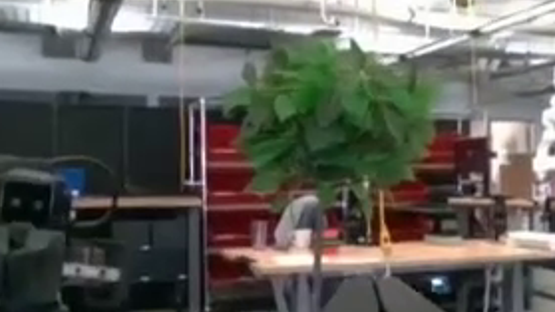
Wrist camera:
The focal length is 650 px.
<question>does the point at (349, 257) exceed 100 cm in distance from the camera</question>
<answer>yep</answer>
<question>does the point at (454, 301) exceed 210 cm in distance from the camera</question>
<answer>yep</answer>
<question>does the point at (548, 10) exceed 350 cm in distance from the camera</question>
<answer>yep</answer>
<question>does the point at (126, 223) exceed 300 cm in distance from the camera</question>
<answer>yep</answer>
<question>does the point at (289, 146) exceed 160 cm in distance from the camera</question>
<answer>nope</answer>
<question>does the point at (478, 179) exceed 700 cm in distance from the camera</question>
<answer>nope</answer>
